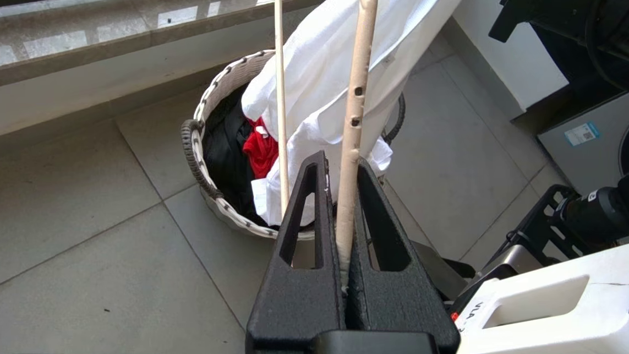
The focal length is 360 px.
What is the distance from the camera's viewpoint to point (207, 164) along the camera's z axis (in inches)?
23.63

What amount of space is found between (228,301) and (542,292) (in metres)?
0.603

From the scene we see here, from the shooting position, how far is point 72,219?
2.357 ft

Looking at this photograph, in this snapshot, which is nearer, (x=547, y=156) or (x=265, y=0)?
(x=265, y=0)

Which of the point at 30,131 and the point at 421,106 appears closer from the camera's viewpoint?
the point at 30,131

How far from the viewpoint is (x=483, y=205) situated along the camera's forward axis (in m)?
1.251

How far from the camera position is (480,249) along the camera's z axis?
3.843 ft

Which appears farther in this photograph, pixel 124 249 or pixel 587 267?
pixel 124 249

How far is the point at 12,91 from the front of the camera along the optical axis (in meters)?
0.577

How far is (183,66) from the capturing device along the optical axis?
2.716 ft

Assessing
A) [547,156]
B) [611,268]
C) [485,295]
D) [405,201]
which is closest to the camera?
[611,268]

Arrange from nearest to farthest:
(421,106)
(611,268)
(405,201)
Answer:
(611,268) < (405,201) < (421,106)

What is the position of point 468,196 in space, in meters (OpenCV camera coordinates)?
(0.522, 0.065, 1.235)

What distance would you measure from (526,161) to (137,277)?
1.429 metres

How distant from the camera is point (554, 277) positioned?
0.425 metres

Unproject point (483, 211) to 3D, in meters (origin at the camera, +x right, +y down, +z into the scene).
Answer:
(0.577, 0.116, 1.242)

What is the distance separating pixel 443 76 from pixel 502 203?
53.1cm

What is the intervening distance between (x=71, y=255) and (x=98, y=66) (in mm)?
375

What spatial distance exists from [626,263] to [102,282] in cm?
81.5

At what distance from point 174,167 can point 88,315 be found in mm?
354

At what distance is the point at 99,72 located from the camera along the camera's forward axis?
668 millimetres

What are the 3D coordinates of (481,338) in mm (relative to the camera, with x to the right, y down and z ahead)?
(195, 189, 424)

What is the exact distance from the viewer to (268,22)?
89.1 cm
